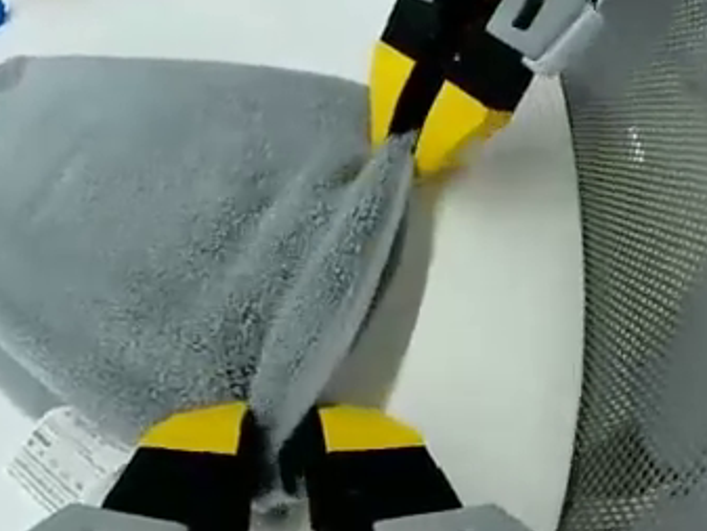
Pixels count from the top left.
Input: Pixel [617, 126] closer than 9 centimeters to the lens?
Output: No.
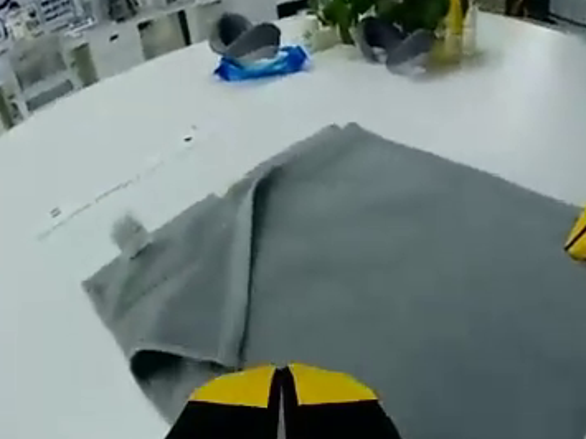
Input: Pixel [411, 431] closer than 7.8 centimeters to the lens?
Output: No.
